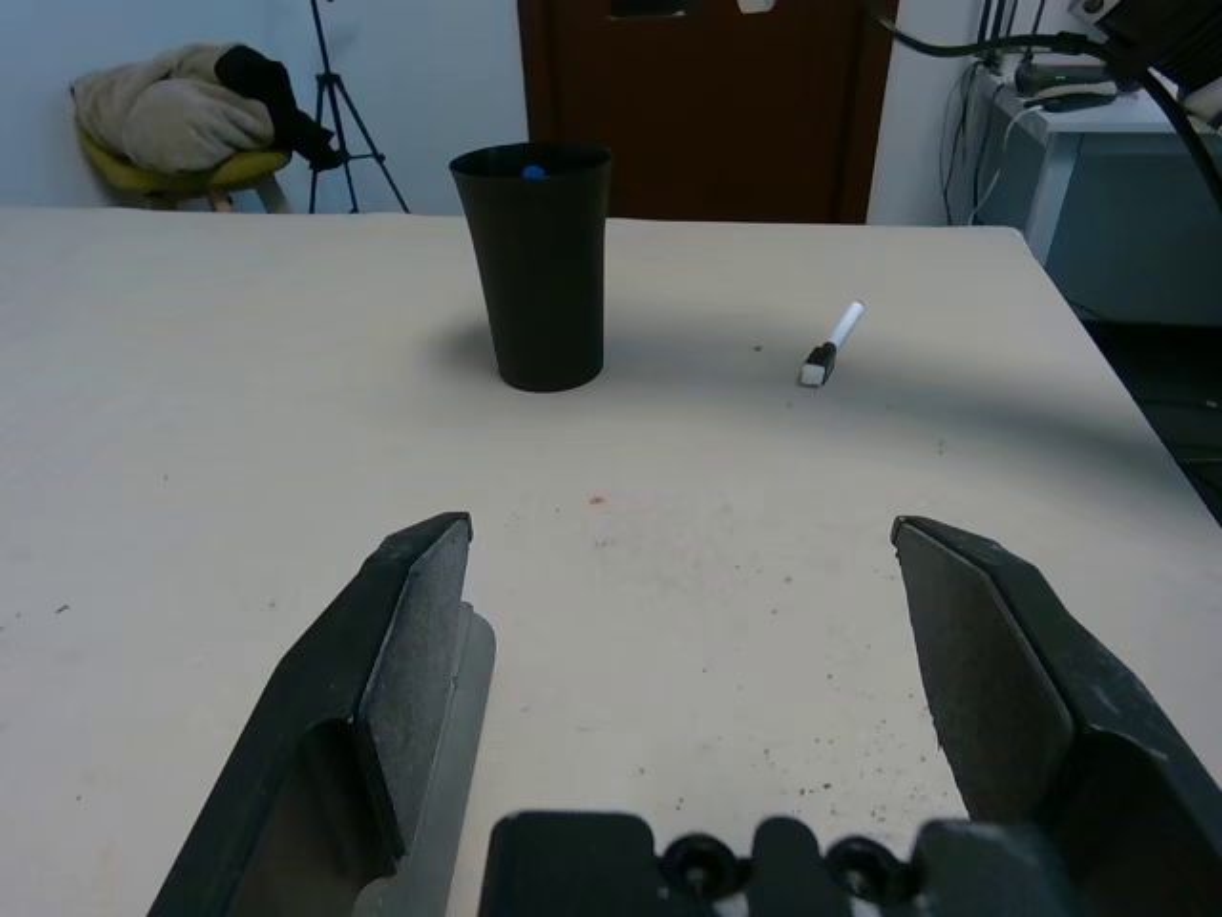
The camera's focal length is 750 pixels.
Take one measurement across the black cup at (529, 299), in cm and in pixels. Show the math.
Physical size ≈ 12.9 cm
Edges: (529, 144), (529, 390)
Apparent size = 390 − 144 = 246 px
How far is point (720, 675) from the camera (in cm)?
23.7
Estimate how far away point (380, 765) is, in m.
0.08
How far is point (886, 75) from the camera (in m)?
1.78
